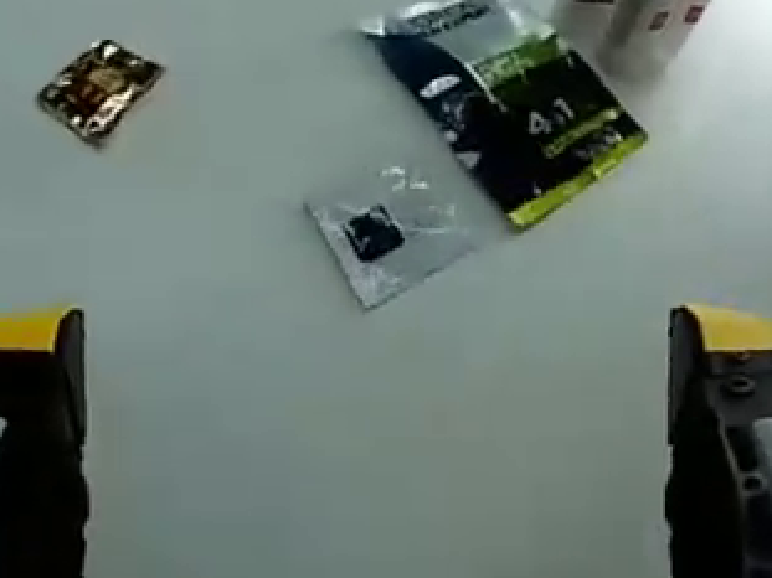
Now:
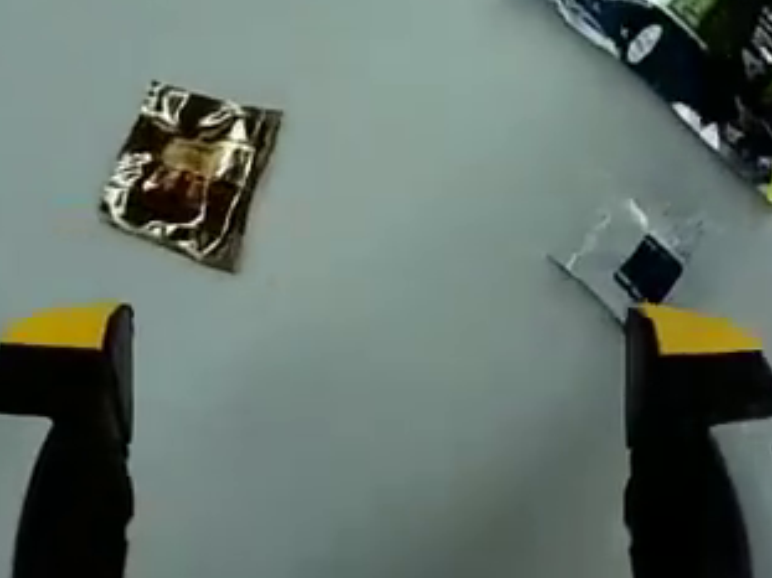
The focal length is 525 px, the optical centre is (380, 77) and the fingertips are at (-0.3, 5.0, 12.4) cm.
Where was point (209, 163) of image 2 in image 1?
[113, 85]
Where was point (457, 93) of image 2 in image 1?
[284, 88]
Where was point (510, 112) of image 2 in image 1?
[315, 108]
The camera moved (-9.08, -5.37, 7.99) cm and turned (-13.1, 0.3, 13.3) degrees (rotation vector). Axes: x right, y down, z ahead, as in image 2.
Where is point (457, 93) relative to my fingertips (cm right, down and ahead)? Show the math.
Match in image 1: (284, 88)
Lens distortion: small
Corrected for the turn = (284, 88) rotated by (13.1, -0.3, -13.3) degrees = (271, -10)
Disparity in x = 271 - 457 = -186 px
Pixels from centre = 271 - 380 = -109 px
Depth = (focal length · move right - pixels from centre · move ahead) / disparity = (525 · (-9.08) - (-109) · 7.99) / (-186) = (-4767 - (-870.91)) / (-186) = -3896.09 / (-186) = 20.9 cm
Right of the camera = (x - centre x) · depth / focal length = (457 - 380) · 20.9 / 525 = 3.1 cm
Down from the camera = (y - centre y) · depth / focal length = (93 - 77) · 20.9 / 525 = 0.6 cm
Offset = (right, down, depth) - fingertips = (3.1, 0.6, 20.9) - (-0.3, 5.0, 12.4) = (3.4, -4.4, 8.5) cm
If I closed now, would that point be between the fingertips? no
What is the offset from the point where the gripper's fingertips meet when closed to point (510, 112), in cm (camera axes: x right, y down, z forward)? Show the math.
Match in image 1: (315, 108)
Lens distortion: small
Corrected for the turn = (315, 108) rotated by (13.1, -0.3, -13.3) degrees = (307, 3)
Disparity in x = 307 - 510 = -203 px
Pixels from centre = 307 - 380 = -73 px
Depth = (focal length · move right - pixels from centre · move ahead) / disparity = (525 · (-9.08) - (-73) · 7.99) / (-203) = (-4767 - (-583.27)) / (-203) = -4183.73 / (-203) = 20.6 cm
Right of the camera = (x - centre x) · depth / focal length = (510 - 380) · 20.6 / 525 = 5.1 cm
Down from the camera = (y - centre y) · depth / focal length = (112 - 77) · 20.6 / 525 = 1.4 cm
Offset = (right, down, depth) - fingertips = (5.1, 1.4, 20.6) - (-0.3, 5.0, 12.4) = (5.4, -3.6, 8.2) cm
If I closed now, would that point be between the fingertips? no
